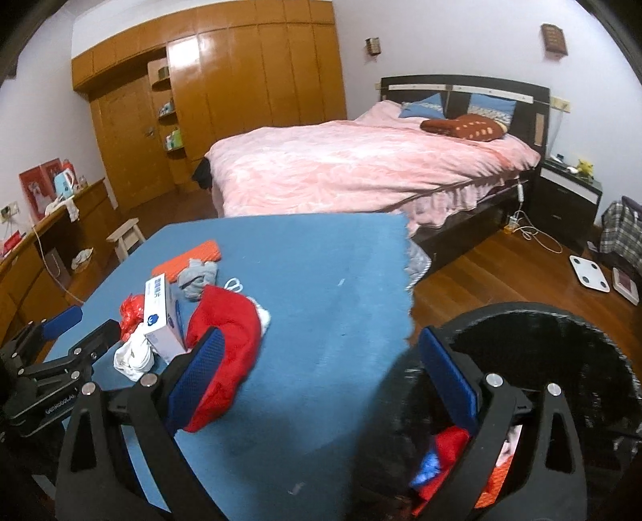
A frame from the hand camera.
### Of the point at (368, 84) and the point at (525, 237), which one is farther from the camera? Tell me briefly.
the point at (368, 84)

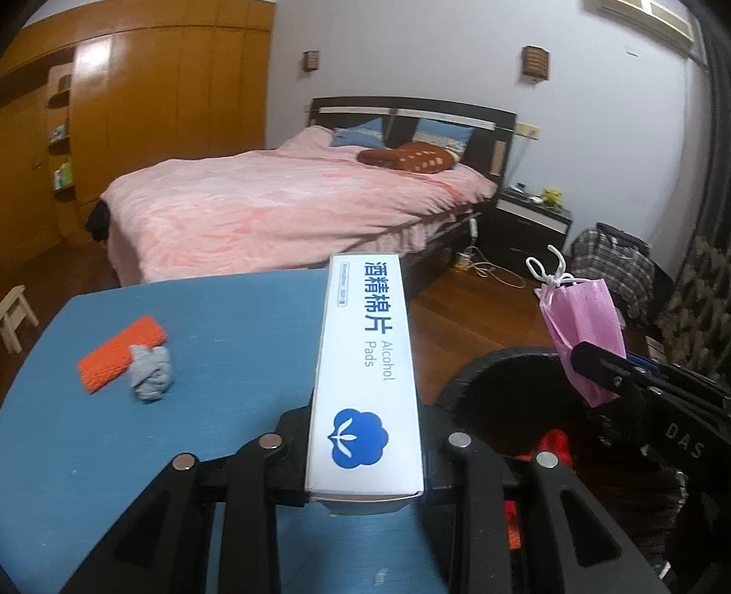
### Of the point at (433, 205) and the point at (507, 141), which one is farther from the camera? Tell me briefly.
the point at (507, 141)

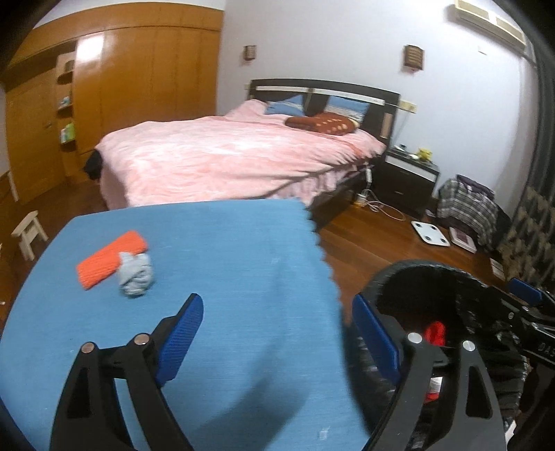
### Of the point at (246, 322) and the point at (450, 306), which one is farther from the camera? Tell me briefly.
the point at (450, 306)

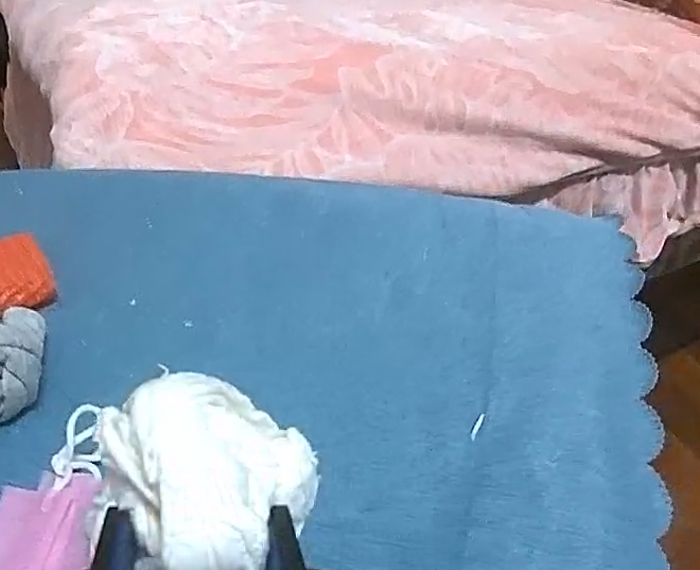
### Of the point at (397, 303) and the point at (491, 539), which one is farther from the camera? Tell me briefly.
the point at (397, 303)

